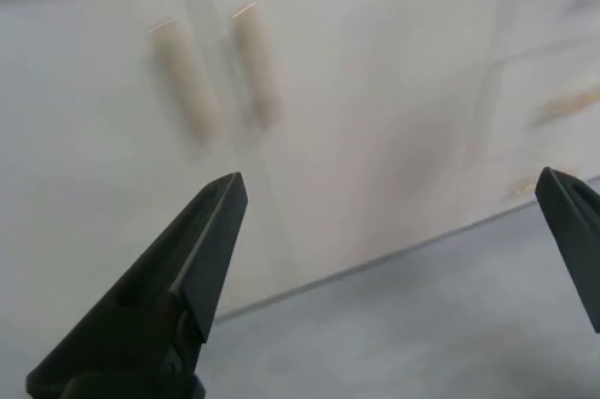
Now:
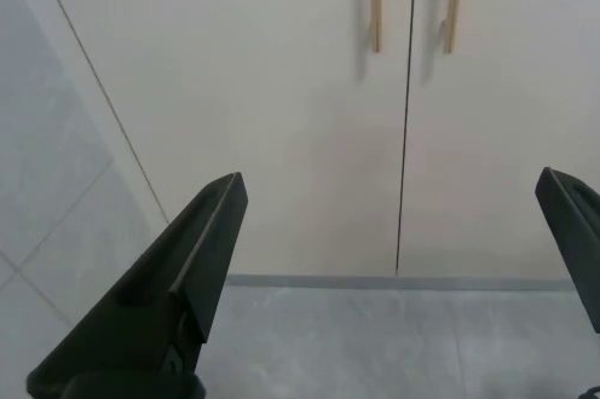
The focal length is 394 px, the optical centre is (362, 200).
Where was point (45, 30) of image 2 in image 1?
out of view
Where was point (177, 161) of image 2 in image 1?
[32, 279]
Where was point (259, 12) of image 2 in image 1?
[76, 138]
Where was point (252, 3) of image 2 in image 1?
[65, 133]
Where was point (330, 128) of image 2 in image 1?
[183, 205]
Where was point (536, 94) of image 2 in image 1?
[350, 131]
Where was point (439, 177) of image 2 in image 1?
[295, 209]
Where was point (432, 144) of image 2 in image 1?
[279, 189]
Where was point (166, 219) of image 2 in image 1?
[39, 329]
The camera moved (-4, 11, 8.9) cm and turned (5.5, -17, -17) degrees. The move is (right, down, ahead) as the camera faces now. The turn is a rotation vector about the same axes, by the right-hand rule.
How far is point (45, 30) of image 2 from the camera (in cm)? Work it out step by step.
Match in image 1: out of view, so can't triangulate
Depth by eye ~ 44.0 cm
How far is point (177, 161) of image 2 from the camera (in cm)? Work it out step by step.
Match in image 1: (32, 279)
Lens distortion: small
Without the rotation = (32, 279) rotated by (-5.5, 17, 17) degrees = (180, 232)
Shift in y = 232 - 161 = 71 px
Pixels from centre = 232 - 200 = 32 px
Depth = (focal length * move down - pixels from centre * move ahead) / shift = (394 * 11 - 32 * 8.9) / 71 = (4334 - 284.8) / 71 = 4049.2 / 71 = 57.0 cm
